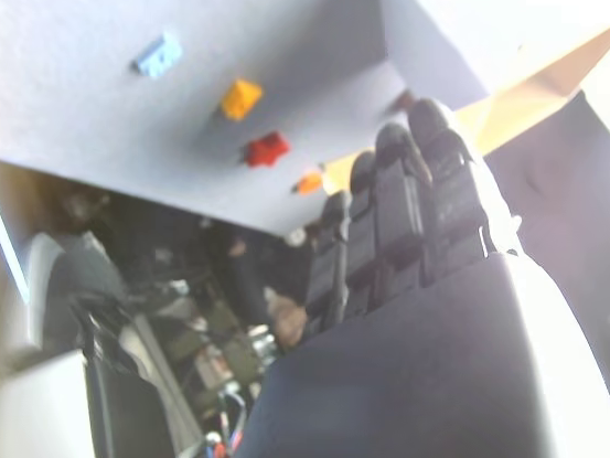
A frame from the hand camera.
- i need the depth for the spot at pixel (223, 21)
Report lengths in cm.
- 31.1 centimetres
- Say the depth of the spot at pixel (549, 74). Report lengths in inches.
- 15.6 inches
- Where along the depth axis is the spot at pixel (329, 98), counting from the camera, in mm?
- 480 millimetres
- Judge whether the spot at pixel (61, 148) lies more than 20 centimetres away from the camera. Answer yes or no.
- Yes
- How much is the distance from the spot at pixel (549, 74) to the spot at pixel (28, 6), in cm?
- 47.3 centimetres
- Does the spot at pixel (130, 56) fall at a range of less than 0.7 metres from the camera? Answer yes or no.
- Yes
